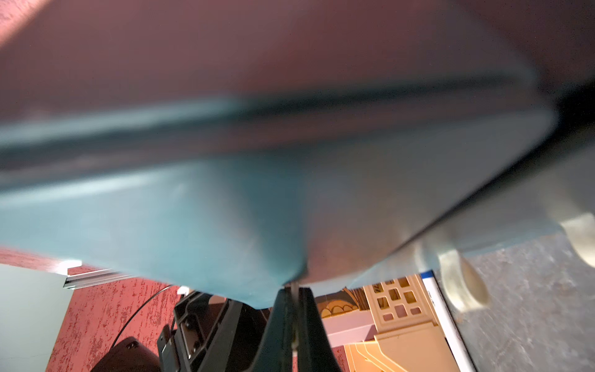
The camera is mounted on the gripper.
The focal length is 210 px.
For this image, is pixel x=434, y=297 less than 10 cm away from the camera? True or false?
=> false
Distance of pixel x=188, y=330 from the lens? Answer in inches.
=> 6.5 in
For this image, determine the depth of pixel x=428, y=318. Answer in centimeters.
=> 29.3 cm
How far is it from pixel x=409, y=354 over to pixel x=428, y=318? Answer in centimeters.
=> 5.5 cm
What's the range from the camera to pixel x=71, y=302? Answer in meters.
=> 0.677 m
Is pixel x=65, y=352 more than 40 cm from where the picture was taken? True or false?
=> true
